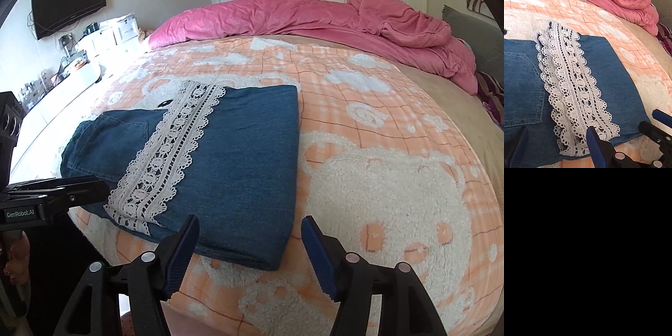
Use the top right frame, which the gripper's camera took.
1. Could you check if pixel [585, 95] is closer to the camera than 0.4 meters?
Yes.
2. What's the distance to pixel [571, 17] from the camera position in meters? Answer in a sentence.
Relative to the camera, pixel [571, 17] sits at a depth of 0.38 meters.
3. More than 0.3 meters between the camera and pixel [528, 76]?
No.
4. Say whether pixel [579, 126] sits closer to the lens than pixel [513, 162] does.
No.
